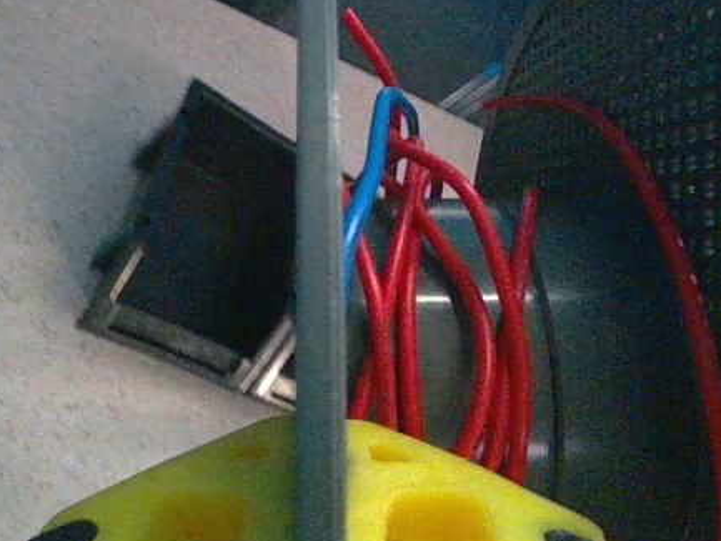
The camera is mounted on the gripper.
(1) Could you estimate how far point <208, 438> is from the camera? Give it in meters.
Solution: That's 0.447 meters.
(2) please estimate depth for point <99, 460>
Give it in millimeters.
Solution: 391 millimeters, roughly.
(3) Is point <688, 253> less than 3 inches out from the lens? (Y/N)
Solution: N
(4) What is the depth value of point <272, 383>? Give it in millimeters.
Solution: The depth is 444 millimeters.
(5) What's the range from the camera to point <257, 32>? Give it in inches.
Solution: Roughly 24.3 inches from the viewpoint.
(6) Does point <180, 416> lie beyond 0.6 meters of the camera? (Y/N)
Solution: N
